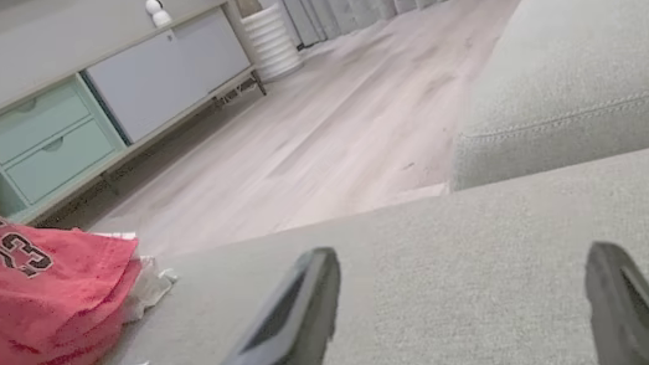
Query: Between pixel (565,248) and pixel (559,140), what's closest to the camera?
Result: pixel (565,248)
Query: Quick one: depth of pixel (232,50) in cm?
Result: 320.7
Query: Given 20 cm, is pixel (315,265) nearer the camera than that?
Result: Yes
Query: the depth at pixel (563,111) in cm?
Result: 54.7
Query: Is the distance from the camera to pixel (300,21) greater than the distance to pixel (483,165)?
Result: Yes
